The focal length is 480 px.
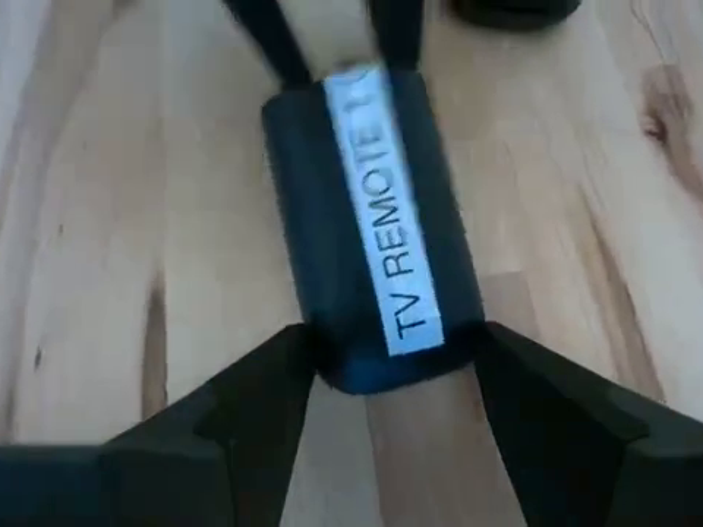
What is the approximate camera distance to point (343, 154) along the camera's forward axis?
10.1cm

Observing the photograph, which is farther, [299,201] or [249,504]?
[299,201]

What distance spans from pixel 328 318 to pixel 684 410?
78 millimetres

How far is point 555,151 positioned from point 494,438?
0.230 ft

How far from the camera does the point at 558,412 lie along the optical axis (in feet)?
0.236

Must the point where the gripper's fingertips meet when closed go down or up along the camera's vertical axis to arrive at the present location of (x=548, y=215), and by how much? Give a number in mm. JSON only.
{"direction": "up", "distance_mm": 30}

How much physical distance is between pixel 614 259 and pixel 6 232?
0.458ft

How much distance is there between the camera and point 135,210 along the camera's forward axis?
4.33 inches

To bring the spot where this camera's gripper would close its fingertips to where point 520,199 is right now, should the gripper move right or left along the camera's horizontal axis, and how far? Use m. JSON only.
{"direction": "right", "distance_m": 0.030}

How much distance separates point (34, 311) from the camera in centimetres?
10.3

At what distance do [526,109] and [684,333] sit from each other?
0.211 ft

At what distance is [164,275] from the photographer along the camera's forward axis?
0.107 metres

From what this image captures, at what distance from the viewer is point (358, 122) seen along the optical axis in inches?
4.00

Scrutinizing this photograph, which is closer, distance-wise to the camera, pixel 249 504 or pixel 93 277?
pixel 249 504

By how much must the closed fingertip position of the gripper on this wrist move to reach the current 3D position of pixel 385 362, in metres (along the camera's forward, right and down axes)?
(-0.012, -0.004, 0.001)

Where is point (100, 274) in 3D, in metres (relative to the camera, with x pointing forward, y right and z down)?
(0.105, -0.056, 0.002)

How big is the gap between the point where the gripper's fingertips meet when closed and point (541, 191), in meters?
0.051

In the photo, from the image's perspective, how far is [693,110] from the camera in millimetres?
123

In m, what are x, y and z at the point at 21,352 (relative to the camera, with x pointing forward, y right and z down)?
(0.100, -0.070, 0.019)

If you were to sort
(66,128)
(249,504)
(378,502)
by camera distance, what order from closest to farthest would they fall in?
(249,504)
(378,502)
(66,128)

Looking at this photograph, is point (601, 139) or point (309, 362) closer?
point (309, 362)

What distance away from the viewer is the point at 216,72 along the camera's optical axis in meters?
0.122

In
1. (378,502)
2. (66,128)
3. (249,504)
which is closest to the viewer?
(249,504)

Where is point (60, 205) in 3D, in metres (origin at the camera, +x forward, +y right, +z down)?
(0.110, -0.067, -0.013)

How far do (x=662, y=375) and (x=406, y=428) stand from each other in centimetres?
5.7

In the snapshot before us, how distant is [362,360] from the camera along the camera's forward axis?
97 millimetres

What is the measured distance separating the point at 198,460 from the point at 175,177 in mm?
82
